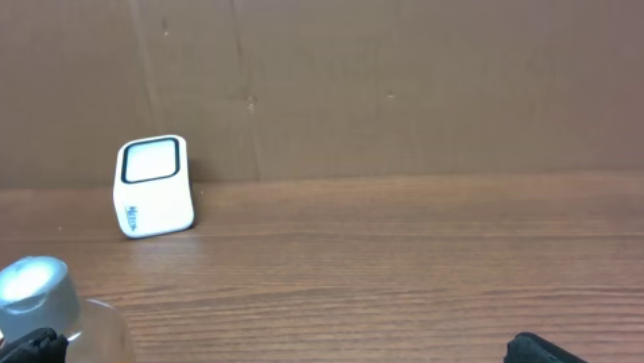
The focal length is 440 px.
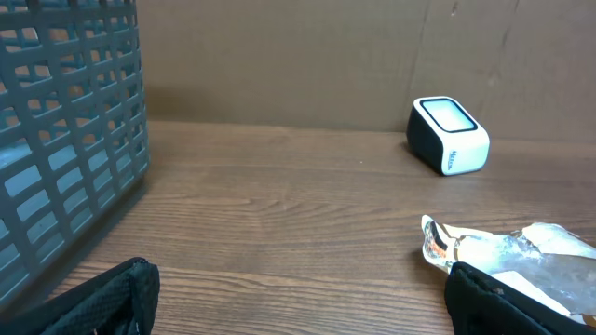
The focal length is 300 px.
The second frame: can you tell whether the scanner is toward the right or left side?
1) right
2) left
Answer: 1
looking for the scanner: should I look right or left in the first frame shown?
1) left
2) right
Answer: 1
